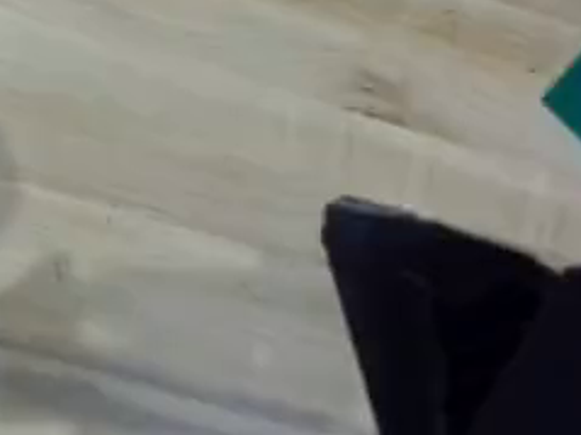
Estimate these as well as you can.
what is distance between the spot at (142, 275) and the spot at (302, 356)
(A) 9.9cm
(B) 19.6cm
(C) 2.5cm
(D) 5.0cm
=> A
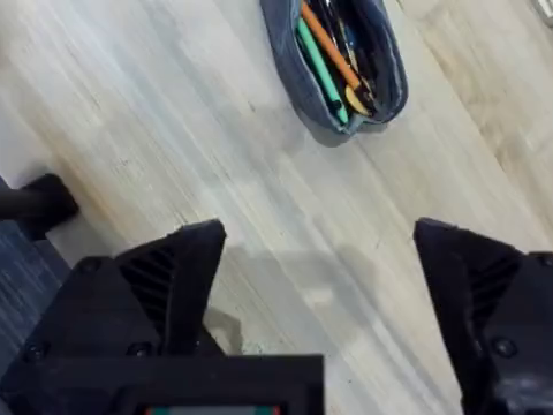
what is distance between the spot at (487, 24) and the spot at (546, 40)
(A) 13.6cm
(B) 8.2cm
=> B
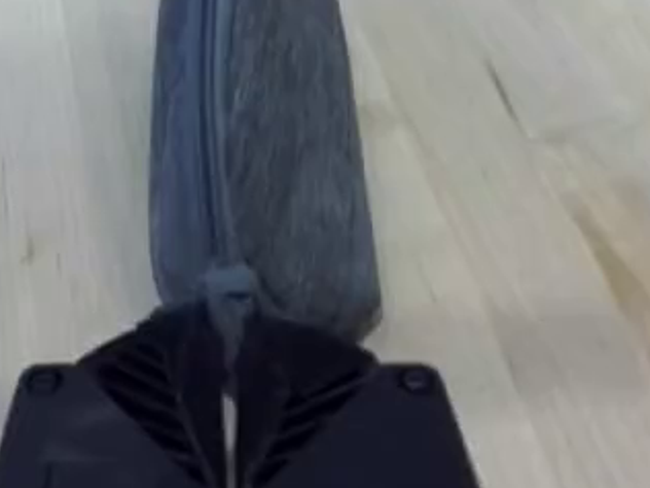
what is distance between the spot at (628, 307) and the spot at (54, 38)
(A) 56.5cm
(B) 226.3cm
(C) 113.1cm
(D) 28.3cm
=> D
